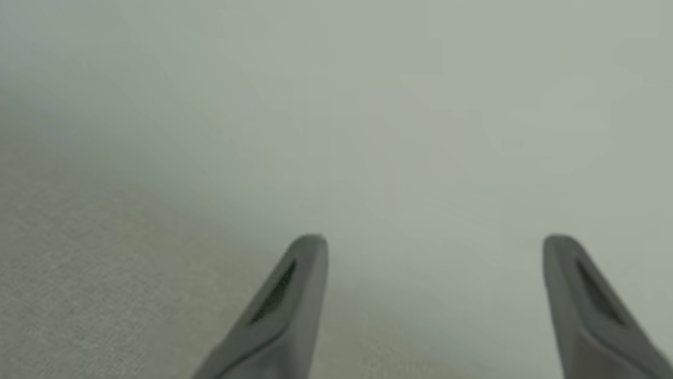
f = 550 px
the spot at (74, 252) depth value (centimeters) ... 40.7
the spot at (330, 338) observed depth (centimeters) ... 42.4
more distant: the spot at (565, 288) or the spot at (116, 53) ... spot at (116, 53)
farther of the spot at (531, 151) and the spot at (77, 8) ... spot at (77, 8)
distance the spot at (77, 8) to the spot at (441, 325) (centimeters) ... 52.6
